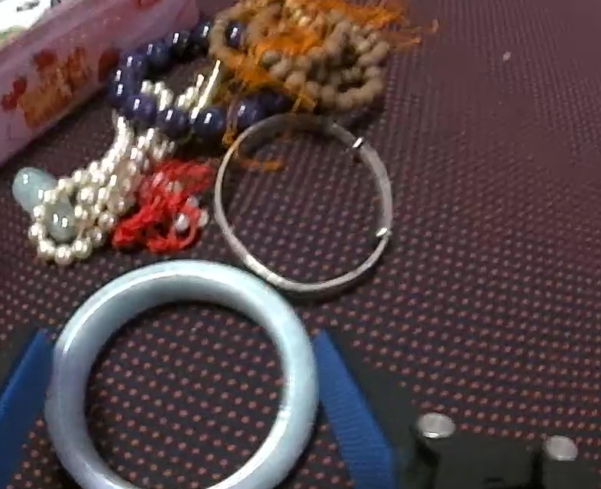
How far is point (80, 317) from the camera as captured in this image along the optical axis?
120 millimetres

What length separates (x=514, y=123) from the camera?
182 mm

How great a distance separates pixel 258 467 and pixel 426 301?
68 mm

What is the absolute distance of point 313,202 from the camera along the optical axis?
0.159 meters

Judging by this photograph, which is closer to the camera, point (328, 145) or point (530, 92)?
point (328, 145)

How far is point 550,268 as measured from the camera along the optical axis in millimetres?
144

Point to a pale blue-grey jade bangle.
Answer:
(184,389)

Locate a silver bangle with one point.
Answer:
(301, 206)

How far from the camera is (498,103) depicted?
189 millimetres

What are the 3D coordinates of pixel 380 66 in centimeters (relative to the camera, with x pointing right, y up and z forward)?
(3.9, 7.8, 20.0)

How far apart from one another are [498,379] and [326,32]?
0.142 metres

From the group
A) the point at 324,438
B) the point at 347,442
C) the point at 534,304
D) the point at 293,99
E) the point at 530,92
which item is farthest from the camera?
the point at 530,92

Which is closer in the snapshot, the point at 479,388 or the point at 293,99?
the point at 479,388

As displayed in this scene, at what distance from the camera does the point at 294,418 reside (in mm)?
110

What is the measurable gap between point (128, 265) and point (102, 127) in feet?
0.239

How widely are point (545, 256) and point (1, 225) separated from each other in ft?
0.652

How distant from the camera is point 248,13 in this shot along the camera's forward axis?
196mm

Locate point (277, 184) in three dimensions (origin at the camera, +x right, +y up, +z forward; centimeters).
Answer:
(-0.8, 2.1, 16.3)

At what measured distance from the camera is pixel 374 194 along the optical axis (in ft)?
0.527
